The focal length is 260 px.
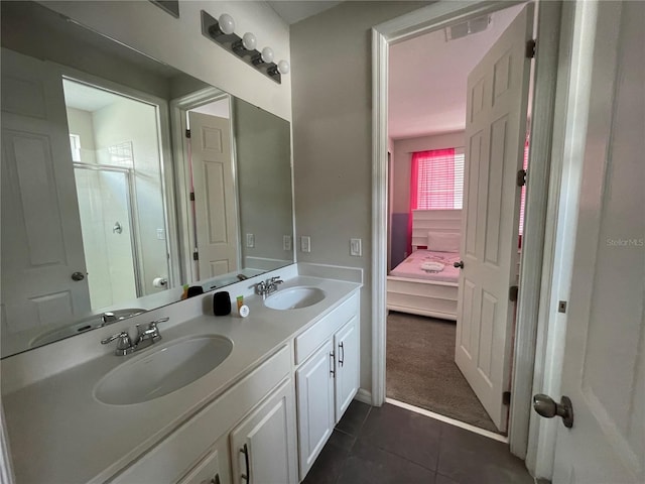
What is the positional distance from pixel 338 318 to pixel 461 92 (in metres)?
2.88

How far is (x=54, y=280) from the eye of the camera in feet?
2.95

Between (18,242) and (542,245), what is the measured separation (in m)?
2.03

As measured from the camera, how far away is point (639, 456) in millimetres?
362

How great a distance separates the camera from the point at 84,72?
0.96 metres

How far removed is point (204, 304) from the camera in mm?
1351

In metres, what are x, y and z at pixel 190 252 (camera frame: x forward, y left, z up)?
(1.37, 0.68, -0.05)

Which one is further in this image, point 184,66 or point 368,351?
point 368,351

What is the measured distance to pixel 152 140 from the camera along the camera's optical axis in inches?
46.6

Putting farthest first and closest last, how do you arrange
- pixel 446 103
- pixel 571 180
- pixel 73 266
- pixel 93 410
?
pixel 446 103 > pixel 571 180 > pixel 73 266 > pixel 93 410

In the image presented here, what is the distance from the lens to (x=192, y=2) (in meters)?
1.27

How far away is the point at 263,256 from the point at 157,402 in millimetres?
1154

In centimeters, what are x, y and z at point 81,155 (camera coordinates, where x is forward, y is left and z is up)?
(94, 86, 31)

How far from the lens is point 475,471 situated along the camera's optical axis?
1.38 m

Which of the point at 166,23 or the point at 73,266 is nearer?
the point at 73,266

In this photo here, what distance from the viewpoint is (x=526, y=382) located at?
4.61 feet

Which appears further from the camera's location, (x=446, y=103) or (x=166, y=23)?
(x=446, y=103)

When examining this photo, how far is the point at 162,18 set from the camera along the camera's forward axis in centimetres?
116

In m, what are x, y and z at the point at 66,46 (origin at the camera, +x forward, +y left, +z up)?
(0.91, 0.88, 0.67)

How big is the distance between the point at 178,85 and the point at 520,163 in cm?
175

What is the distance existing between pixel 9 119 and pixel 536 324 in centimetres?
223

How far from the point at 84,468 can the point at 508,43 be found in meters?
2.31

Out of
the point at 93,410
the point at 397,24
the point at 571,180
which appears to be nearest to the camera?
the point at 93,410
